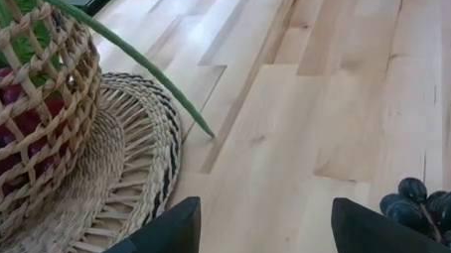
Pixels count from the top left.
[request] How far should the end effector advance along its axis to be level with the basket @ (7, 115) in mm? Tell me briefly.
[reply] Still 121 mm.
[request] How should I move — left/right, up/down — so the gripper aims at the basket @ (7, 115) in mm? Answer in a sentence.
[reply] It needs 171 mm left and 6 mm up.
